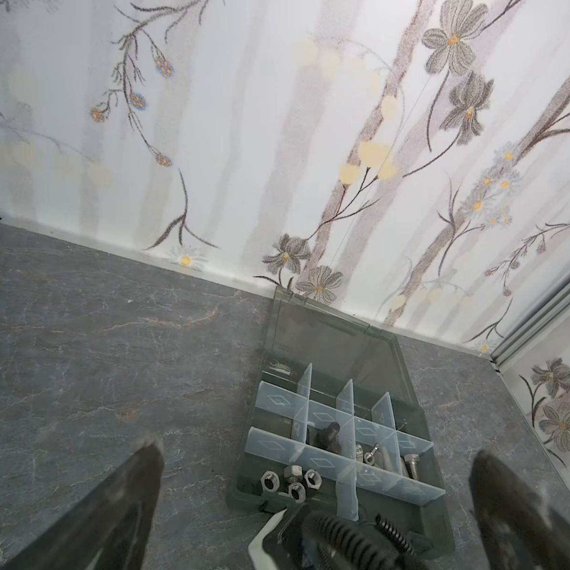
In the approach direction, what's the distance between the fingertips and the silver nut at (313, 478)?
About 21.0 centimeters.
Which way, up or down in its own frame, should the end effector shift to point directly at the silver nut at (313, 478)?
Down.
